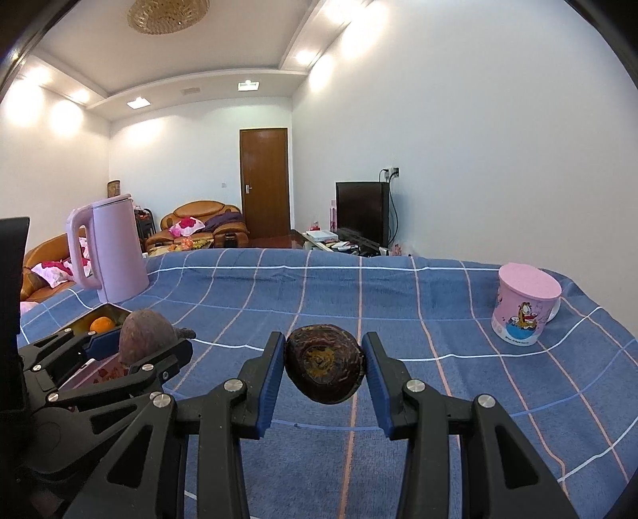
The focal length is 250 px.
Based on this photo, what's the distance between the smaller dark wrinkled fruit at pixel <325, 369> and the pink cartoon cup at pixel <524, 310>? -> 27.6 cm
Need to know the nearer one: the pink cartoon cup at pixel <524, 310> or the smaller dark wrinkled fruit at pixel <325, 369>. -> The smaller dark wrinkled fruit
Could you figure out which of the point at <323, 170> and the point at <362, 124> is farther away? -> The point at <323, 170>
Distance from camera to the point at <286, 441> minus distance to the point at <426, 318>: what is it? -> -16.8 cm
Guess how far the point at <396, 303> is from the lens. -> 35.5 cm
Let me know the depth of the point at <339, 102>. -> 211.2 cm
